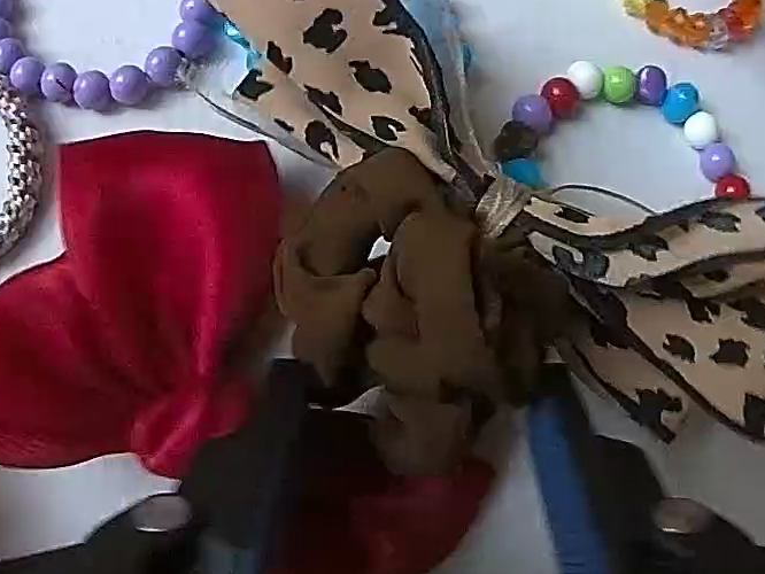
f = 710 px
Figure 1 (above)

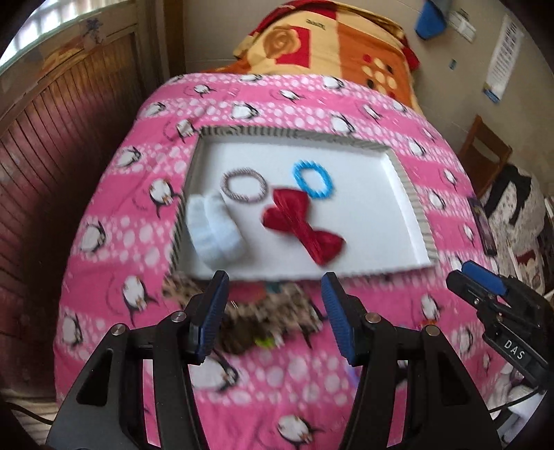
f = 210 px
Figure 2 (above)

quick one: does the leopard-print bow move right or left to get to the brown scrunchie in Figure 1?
left
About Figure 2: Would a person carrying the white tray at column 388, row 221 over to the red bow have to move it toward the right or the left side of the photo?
left
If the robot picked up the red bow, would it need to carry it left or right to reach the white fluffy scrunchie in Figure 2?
left
